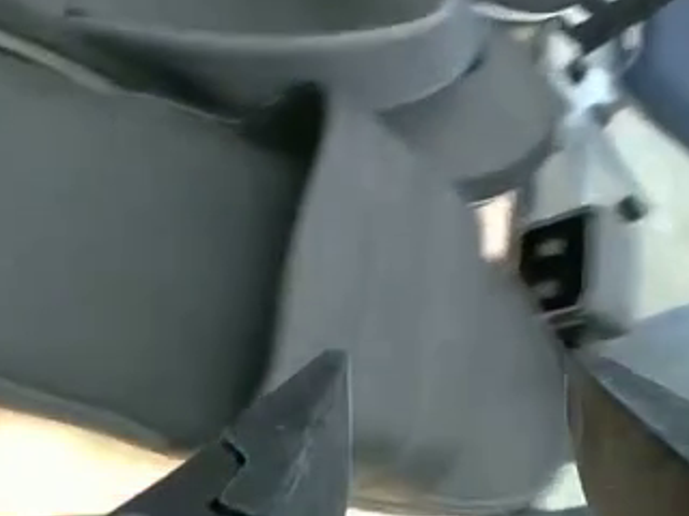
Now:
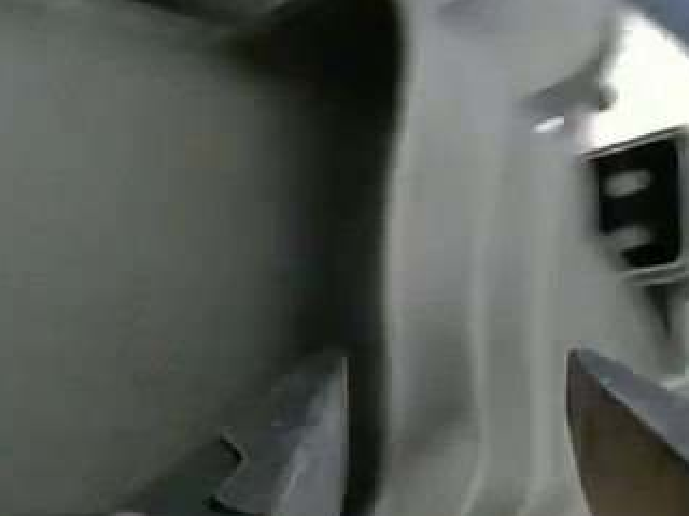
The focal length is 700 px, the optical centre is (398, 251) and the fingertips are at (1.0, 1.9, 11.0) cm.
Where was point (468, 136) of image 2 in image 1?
[397, 198]
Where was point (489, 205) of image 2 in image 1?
[412, 245]
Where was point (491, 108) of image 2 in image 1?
[419, 184]
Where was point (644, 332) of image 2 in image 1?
[558, 368]
